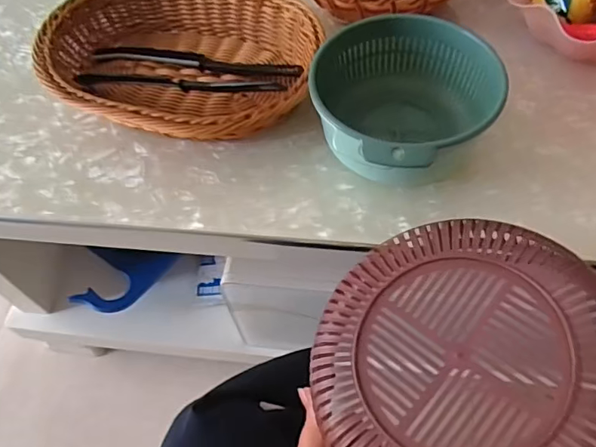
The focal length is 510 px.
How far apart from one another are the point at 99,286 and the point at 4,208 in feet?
1.271

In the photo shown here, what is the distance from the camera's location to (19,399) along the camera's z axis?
826 mm

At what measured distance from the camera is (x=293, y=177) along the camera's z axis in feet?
1.564

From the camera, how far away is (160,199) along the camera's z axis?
47.3 cm

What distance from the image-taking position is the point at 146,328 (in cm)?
82.9

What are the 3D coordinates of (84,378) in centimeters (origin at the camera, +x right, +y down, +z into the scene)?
(-34.2, 24.9, 84.0)

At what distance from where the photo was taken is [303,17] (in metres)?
0.513

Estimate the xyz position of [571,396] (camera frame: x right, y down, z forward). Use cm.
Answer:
(13.4, 8.5, 24.6)

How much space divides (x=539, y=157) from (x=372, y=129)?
159mm

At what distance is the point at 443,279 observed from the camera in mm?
301

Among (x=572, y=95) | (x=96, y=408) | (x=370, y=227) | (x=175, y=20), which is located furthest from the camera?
(x=96, y=408)

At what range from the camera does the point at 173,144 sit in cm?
50.8

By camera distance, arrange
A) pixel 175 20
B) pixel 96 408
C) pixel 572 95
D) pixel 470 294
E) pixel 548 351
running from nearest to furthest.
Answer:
pixel 548 351
pixel 470 294
pixel 572 95
pixel 175 20
pixel 96 408

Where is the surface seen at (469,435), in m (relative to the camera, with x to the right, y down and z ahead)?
(0.087, 0.107, 0.257)

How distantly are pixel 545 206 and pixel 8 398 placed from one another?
2.697 feet

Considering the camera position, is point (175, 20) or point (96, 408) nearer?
point (175, 20)

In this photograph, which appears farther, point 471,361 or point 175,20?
point 175,20

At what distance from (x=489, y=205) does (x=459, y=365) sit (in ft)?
0.681

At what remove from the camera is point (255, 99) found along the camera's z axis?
51.6cm

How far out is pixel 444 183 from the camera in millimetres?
460

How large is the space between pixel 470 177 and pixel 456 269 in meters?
0.184

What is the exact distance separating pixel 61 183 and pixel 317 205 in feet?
0.789
